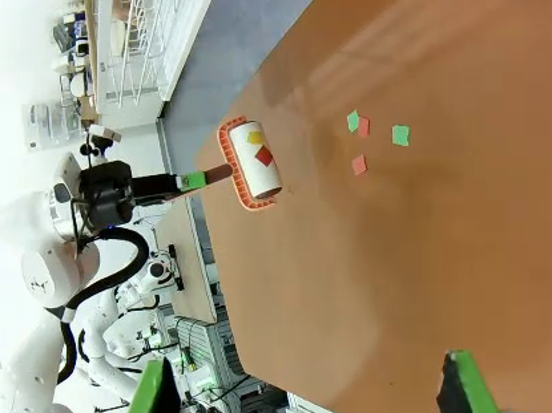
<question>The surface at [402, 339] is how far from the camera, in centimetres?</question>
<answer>Its depth is about 54.7 cm.</answer>
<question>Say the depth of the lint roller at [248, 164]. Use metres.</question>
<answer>It's 0.666 m away.</answer>
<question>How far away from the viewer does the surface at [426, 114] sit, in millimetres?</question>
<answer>I'd say 450 mm.</answer>
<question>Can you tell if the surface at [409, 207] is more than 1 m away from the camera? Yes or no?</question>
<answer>no</answer>
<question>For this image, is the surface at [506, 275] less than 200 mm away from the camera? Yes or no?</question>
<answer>no</answer>
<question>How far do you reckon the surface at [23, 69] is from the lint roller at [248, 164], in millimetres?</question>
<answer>About 5307 mm, straight-line.</answer>
